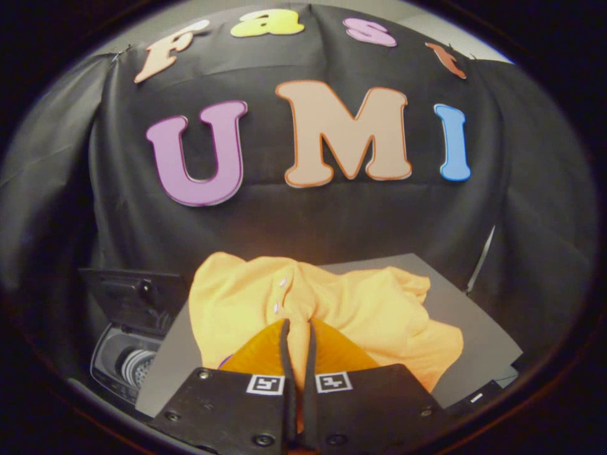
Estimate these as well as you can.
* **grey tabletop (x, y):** x=460, y=304
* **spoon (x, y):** Not visible.
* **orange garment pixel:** x=372, y=309
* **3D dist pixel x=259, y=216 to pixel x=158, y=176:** 33.9 cm.
